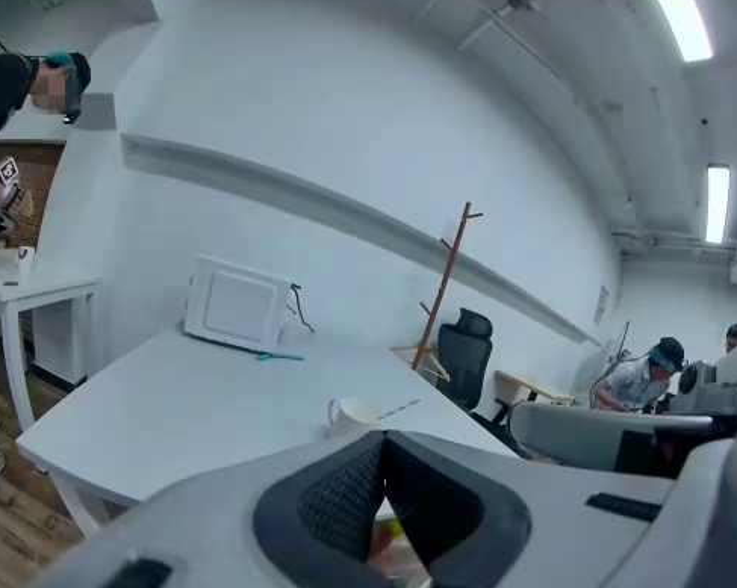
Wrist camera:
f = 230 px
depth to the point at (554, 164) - 169 cm
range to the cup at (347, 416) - 34 cm
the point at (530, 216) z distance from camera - 161 cm
